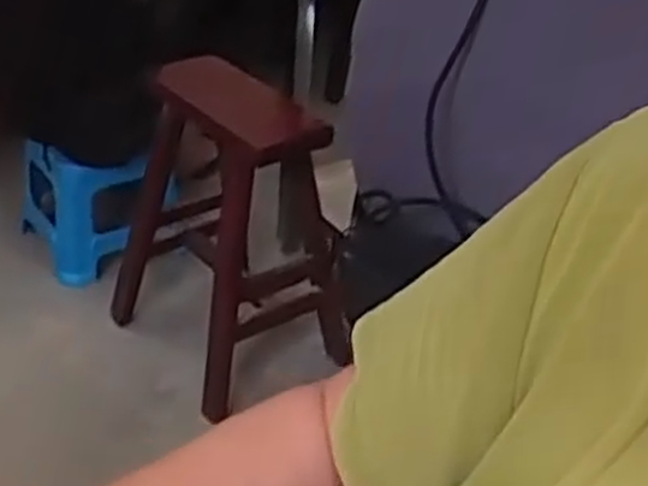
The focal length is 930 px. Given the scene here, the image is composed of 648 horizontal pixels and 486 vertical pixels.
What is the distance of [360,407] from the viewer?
365 mm

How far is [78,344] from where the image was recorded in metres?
1.91

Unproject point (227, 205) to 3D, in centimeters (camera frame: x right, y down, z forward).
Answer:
(-16.8, -6.6, 160.9)

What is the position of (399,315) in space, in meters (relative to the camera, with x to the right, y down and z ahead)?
(0.032, 0.030, 0.390)

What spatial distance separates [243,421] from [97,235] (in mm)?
1785

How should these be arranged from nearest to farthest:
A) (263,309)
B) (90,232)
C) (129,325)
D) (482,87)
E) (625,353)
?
1. (625,353)
2. (482,87)
3. (263,309)
4. (129,325)
5. (90,232)

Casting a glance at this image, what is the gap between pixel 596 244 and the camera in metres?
0.27

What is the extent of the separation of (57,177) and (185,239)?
361mm

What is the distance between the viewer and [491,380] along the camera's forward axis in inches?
11.62

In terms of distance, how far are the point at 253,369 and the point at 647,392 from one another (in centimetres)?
156.4

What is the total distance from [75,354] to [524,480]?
1.73m

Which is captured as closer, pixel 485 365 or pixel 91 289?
pixel 485 365

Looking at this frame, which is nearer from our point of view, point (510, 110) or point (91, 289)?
point (510, 110)

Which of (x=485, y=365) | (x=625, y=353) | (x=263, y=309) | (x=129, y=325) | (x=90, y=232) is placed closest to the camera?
(x=625, y=353)

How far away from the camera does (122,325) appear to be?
6.390ft

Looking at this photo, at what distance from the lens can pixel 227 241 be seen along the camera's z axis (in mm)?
1630

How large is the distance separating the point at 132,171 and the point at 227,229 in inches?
20.83

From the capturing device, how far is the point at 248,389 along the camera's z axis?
5.861ft

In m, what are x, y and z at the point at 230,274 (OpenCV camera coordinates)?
(-0.168, 0.057, 1.651)

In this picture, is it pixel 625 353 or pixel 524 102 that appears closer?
pixel 625 353

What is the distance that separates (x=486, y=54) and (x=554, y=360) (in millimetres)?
548

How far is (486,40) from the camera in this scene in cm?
77.3

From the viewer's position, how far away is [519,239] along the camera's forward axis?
0.994 ft
